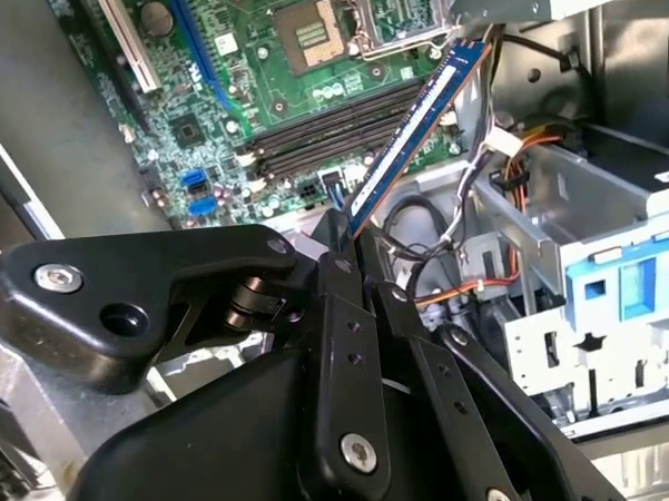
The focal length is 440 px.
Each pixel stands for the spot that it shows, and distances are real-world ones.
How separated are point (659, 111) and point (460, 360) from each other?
25.7 cm

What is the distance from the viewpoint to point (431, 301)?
350 mm

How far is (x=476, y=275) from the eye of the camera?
0.352 metres

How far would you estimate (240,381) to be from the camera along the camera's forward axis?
74 mm

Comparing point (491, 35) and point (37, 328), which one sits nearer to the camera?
point (37, 328)

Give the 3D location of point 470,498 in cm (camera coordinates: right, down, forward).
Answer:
(2.0, 3.6, 6.3)

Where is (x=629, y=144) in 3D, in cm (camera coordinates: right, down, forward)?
(18.6, -6.7, 27.8)

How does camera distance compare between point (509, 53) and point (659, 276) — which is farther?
point (509, 53)

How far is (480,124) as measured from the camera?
0.337 m

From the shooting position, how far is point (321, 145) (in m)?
0.338

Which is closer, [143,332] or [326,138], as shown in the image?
[143,332]

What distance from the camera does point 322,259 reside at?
0.123 m

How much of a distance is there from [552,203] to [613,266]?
119 mm

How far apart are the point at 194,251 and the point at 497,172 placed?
0.322 m

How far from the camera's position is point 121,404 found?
0.065m

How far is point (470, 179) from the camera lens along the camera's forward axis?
1.095 feet

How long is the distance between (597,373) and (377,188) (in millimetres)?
211

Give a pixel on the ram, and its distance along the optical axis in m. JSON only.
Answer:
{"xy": [419, 127], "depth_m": 0.141}
